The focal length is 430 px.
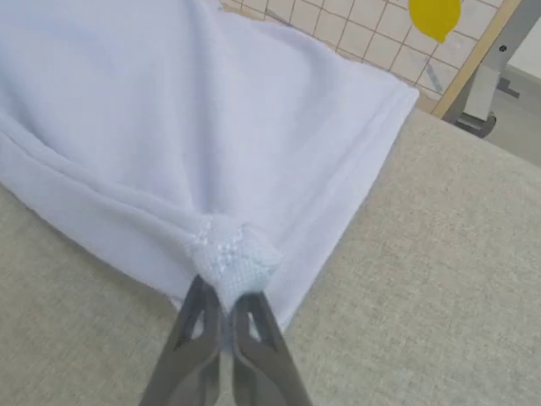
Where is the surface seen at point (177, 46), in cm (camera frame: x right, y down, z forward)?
(-5.2, -8.8, 24.9)

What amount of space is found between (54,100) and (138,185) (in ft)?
0.221

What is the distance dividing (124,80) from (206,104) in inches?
1.80

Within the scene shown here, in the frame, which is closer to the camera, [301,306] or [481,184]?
[301,306]

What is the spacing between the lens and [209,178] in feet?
0.658

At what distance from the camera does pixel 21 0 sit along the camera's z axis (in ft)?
0.799

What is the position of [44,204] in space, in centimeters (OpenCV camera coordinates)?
(-9.4, 0.0, 17.2)

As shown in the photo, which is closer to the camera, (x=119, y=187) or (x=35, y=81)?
(x=119, y=187)

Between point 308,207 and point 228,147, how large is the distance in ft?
0.155

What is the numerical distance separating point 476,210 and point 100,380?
7.94 inches

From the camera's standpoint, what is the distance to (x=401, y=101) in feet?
0.887

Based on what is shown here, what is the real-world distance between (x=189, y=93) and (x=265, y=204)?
76mm

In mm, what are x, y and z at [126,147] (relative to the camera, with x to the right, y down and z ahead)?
(-68, -26, 203)

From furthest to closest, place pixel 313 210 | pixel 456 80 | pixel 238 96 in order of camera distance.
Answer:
1. pixel 456 80
2. pixel 238 96
3. pixel 313 210

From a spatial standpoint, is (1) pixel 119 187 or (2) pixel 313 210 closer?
(1) pixel 119 187

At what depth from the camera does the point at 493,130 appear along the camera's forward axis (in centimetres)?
86.5

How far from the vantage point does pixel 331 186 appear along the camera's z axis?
21.6 centimetres

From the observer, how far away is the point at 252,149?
0.220 m

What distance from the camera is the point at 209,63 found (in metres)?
0.240

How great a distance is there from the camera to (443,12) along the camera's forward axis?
0.680m

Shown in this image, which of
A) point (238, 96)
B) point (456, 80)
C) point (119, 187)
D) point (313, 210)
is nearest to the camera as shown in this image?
point (119, 187)

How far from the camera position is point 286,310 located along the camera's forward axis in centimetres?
17.3

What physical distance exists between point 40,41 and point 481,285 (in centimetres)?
25.4
